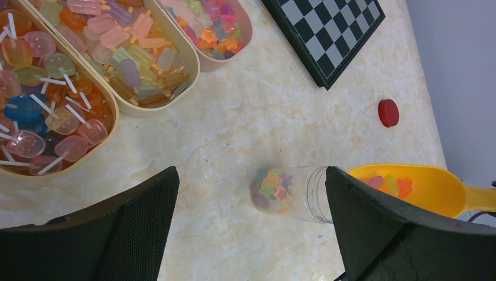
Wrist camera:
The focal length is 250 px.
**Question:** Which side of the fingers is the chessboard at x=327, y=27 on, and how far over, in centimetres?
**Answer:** The arm's lateral step to align the jaws with the chessboard at x=327, y=27 is 13.9 centimetres right.

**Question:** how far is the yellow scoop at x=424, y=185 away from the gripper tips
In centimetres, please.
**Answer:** The yellow scoop at x=424, y=185 sits 21.6 centimetres from the gripper's fingertips.

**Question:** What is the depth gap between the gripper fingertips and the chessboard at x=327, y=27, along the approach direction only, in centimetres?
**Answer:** Depth-wise, along the approach, the chessboard at x=327, y=27 lies in front of the fingers by 37.6 centimetres.

